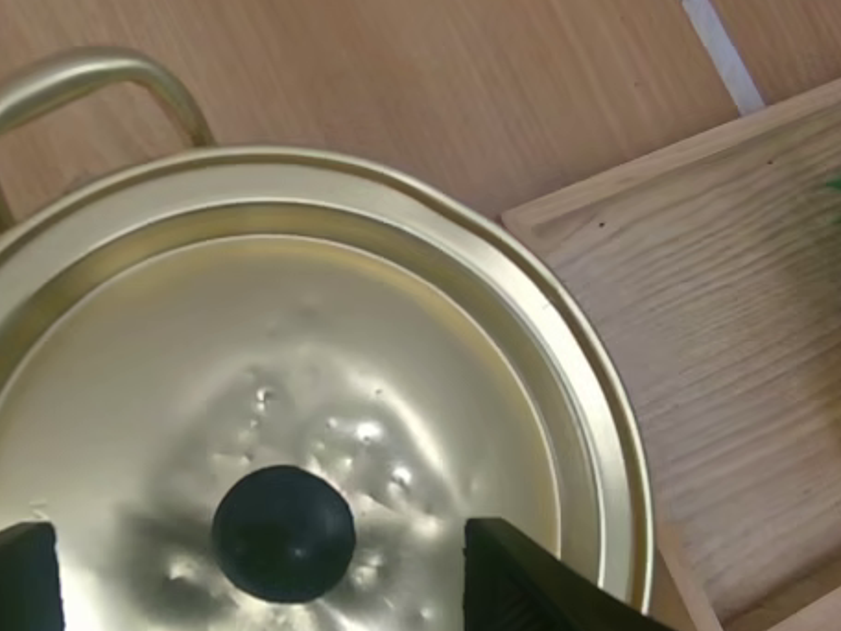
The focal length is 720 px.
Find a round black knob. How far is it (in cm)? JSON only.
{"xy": [283, 530], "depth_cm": 13.8}
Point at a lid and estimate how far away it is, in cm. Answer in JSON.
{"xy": [290, 353], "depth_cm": 16.3}
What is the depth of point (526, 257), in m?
0.171
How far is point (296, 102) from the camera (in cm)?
25.0
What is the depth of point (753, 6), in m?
0.286
